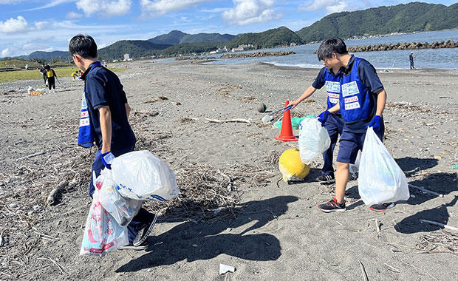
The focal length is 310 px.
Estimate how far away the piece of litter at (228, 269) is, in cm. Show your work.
Opposite edges: (218, 269), (236, 269)
Physical span ≈ 16.1 cm
Span in the image = 236 − 218 = 18 px
Distance = focal length × physical span / span in the image = 310 × 16.1 / 18 = 277.3 cm
